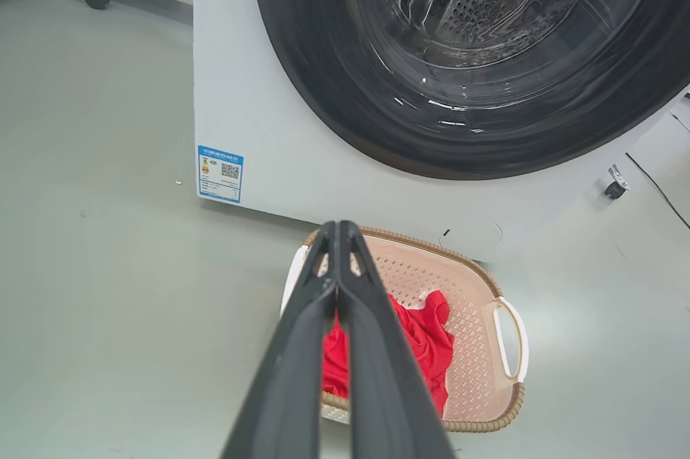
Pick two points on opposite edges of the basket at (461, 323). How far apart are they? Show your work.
Real size ~ 24.7 cm
Edge pixels: (427, 243), (505, 426)
Size in the image = sqrt((505 - 427)**2 + (426 - 243)**2) = 199 px
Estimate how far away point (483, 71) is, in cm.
43.5
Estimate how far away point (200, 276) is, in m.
0.53
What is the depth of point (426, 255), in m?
0.52
